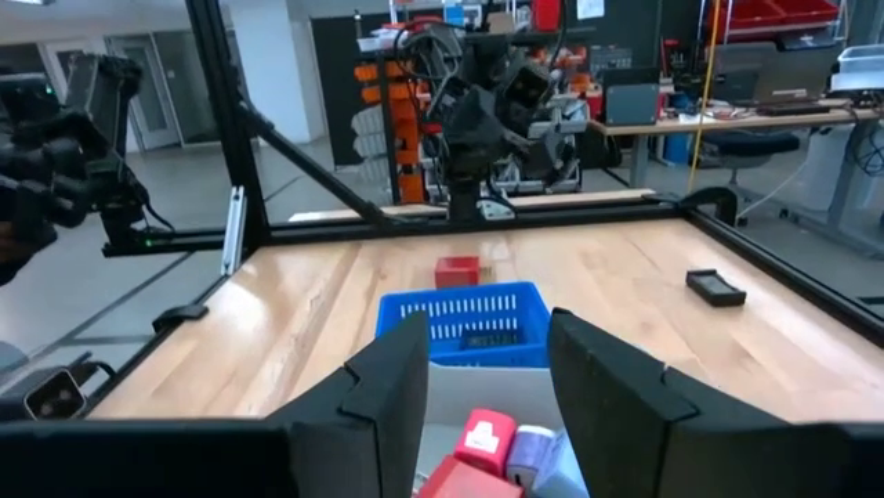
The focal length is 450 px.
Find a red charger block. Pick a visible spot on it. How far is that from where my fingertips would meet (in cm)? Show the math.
Where the fingertips would meet: pixel (487, 327), depth ≈ 10.9 cm
Red charger block: pixel (489, 429), depth ≈ 29.9 cm
Ahead = object depth - fingertip depth = 29.9 - 10.9 = 19.0 cm
Right of the fingertips ≈ 2.0 cm
Down from the fingertips ≈ 10.1 cm
Distance = √(ahead² + right² + down²) = √(19.0² + 2.0² + 10.1²) = 21.6 cm
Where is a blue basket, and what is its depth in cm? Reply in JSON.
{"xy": [486, 317], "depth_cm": 44.3}
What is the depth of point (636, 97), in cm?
209.3
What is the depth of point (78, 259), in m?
3.210
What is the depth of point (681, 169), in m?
3.616
